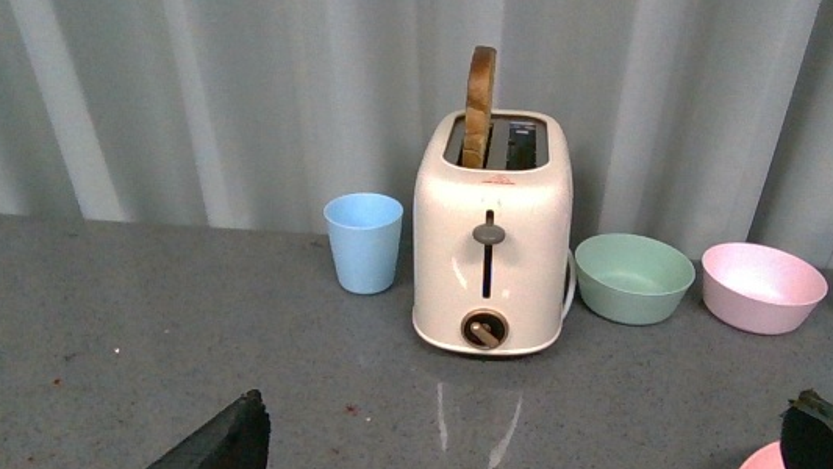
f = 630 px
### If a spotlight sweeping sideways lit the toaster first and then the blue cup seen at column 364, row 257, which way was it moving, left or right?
left

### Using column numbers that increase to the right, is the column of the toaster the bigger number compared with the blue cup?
yes

